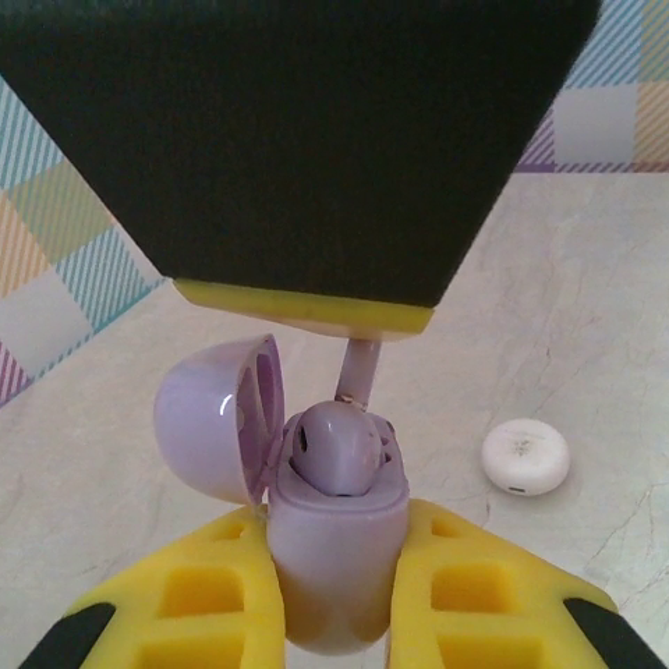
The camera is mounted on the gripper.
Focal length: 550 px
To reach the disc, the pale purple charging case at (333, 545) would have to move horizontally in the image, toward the right.
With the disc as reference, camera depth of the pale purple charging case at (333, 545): closer.
